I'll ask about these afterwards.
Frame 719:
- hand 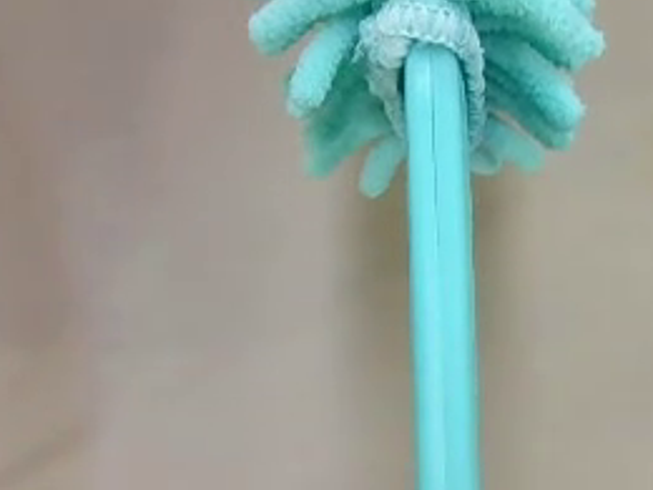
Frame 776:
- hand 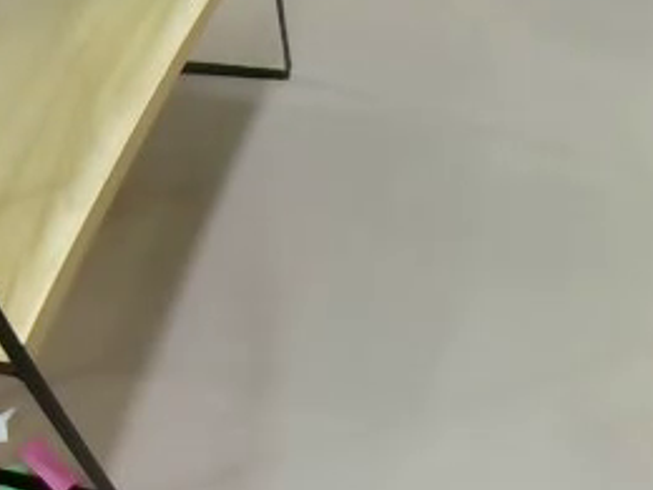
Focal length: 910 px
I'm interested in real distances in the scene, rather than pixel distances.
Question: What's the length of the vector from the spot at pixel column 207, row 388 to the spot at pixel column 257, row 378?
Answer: 3cm

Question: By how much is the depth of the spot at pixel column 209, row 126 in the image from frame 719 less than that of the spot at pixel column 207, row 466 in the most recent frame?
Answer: 9cm

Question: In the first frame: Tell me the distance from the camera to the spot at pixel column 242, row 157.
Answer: 45cm

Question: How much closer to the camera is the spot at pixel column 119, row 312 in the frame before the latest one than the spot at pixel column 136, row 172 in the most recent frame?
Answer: 28cm

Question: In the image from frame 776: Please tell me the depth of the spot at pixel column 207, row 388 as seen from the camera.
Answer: 58cm

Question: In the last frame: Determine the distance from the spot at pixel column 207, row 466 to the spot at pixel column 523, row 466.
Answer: 19cm

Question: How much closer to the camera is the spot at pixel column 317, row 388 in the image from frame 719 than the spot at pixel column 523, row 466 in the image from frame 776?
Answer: 10cm

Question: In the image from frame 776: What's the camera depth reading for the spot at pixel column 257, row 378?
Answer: 58cm

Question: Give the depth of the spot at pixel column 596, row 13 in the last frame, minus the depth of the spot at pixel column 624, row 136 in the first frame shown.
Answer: 36cm

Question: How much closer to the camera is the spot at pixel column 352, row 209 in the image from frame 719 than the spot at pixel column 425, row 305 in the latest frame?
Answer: 16cm

